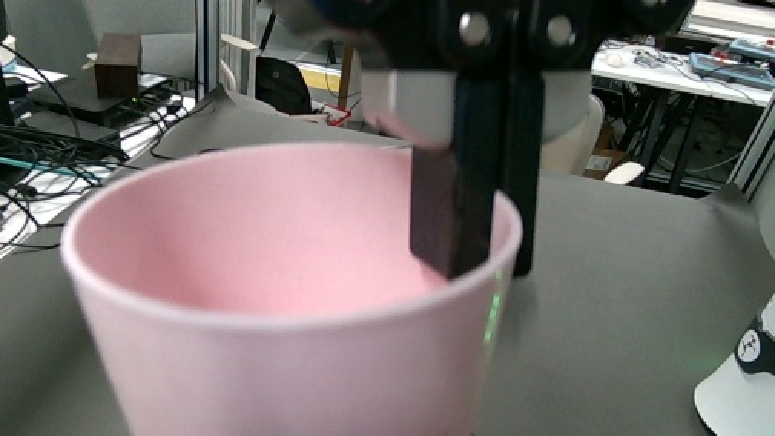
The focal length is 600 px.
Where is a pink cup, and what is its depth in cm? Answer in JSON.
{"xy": [295, 366], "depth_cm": 8.1}
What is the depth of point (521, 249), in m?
0.126
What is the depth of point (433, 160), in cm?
11.6
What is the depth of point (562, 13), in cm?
10.2
